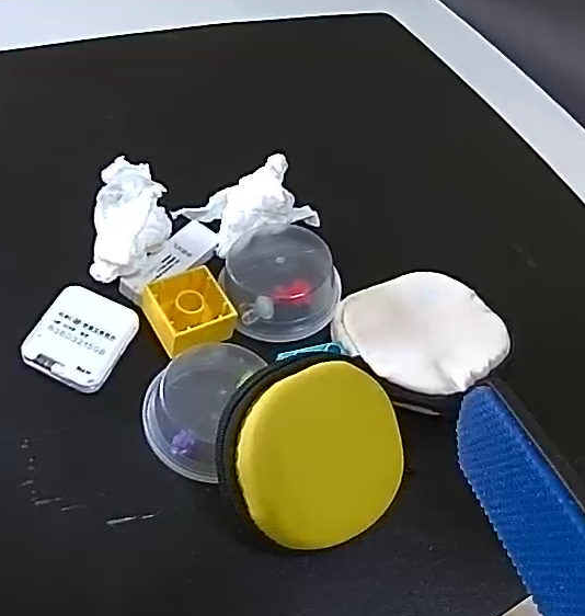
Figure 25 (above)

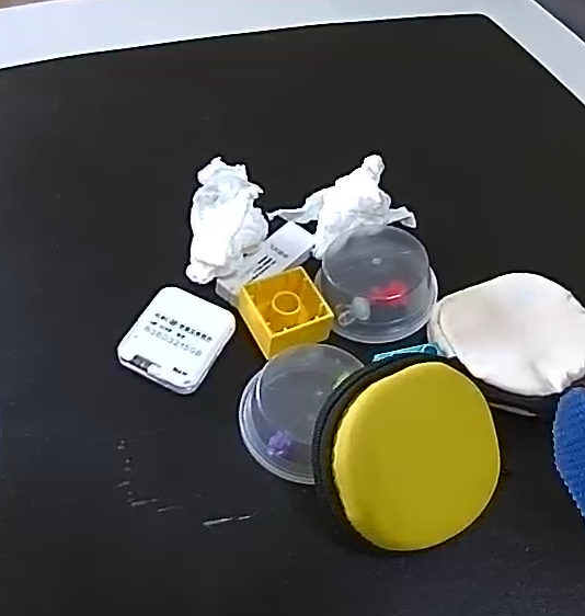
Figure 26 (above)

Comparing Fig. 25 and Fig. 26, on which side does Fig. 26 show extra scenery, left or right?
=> Left.
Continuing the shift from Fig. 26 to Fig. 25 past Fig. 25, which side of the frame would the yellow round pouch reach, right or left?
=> Left.
